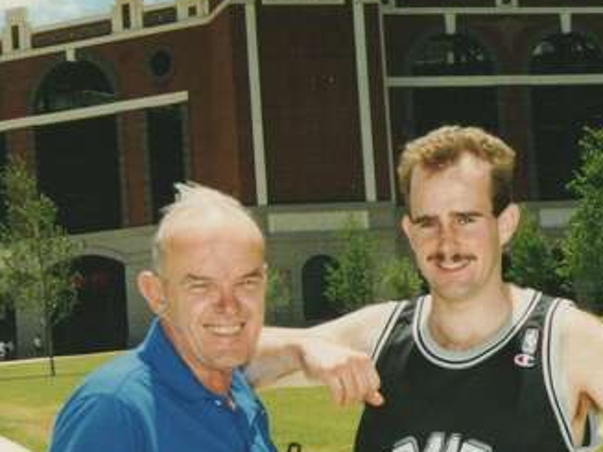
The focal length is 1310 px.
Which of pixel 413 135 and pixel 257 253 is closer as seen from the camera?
pixel 257 253

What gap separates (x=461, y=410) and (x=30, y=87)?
59.5m

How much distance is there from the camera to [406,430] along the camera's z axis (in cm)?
309

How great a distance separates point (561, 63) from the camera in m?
60.3

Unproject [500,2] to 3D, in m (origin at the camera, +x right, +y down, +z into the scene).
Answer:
(9.06, -10.16, 59.50)

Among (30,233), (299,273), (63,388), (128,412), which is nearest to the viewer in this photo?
(128,412)

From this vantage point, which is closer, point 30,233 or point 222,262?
point 222,262

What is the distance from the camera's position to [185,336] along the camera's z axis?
3.07m

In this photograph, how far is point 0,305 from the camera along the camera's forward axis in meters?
52.8

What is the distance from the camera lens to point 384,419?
315 cm

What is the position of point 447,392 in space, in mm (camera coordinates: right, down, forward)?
(343, 391, 3059)

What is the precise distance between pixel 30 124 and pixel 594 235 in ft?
101

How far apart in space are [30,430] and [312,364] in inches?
690

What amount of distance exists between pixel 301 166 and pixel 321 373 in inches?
1988

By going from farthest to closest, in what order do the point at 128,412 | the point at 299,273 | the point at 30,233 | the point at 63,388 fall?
the point at 299,273
the point at 30,233
the point at 63,388
the point at 128,412

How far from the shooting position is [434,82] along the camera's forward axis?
5823 cm

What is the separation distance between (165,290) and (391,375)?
582 mm

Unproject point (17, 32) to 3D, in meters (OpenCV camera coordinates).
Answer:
(-12.91, -8.81, 61.32)

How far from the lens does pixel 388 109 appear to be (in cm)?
5627

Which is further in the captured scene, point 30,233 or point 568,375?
point 30,233

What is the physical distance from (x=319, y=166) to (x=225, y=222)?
167ft

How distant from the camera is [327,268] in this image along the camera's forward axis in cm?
4952

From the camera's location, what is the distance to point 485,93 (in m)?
59.4
